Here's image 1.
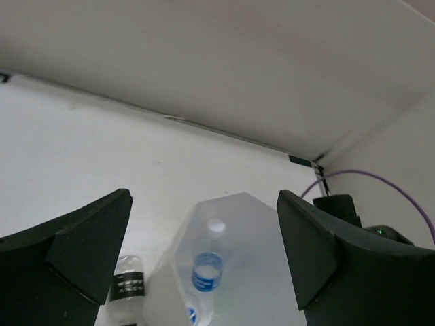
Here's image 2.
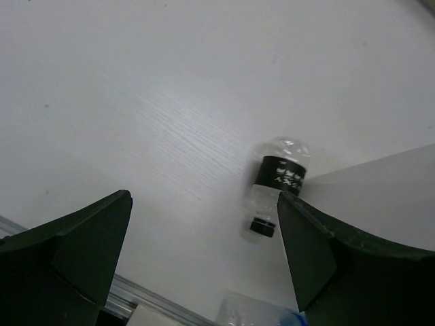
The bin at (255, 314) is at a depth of 37 centimeters.
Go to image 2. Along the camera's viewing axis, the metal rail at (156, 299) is 34 centimeters out.
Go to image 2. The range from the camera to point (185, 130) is 37 centimeters.
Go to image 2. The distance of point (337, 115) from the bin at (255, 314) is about 33 centimeters.
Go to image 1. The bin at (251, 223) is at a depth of 44 centimeters.
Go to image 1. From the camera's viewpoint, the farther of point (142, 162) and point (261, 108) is point (261, 108).
